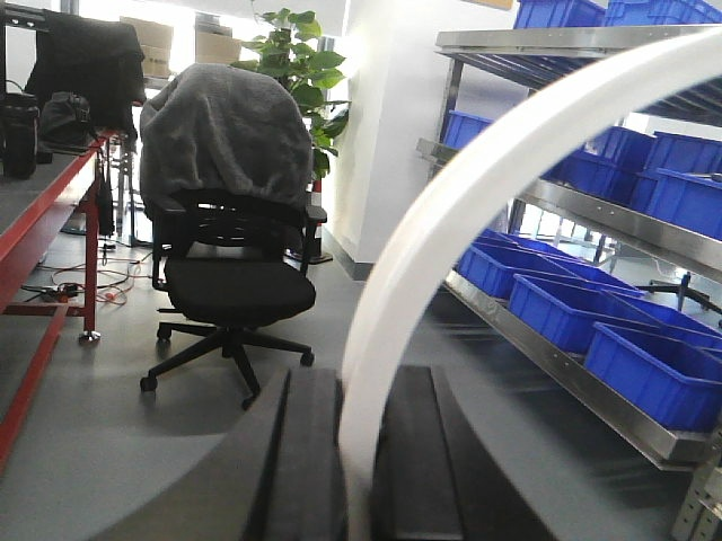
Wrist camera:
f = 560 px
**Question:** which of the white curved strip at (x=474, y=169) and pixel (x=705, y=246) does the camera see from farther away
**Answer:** pixel (x=705, y=246)

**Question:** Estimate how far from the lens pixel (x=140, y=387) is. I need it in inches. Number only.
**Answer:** 76.2

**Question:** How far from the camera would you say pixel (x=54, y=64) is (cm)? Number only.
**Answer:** 216.9

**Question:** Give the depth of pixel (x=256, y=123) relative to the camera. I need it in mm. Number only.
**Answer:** 2149

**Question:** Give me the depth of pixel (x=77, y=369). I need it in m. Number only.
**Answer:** 1.991

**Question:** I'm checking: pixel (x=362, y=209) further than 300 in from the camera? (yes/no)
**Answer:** No.

